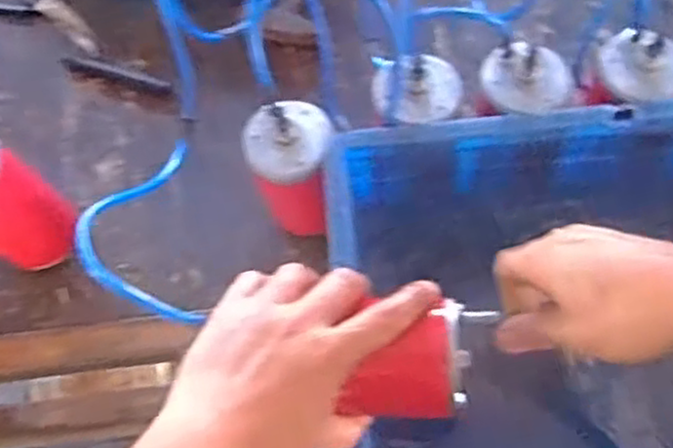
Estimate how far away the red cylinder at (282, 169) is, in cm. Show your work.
Endpoints: (292, 100), (293, 235)
Actual size ≈ 12.1 cm
Size in the image = √((293 - 292)² + (235 - 100)²) = 135 px
Focal length ≈ 720 px
Distance = focal length × actual size / size in the image = 720 × 12.1 / 135 = 64.5 cm
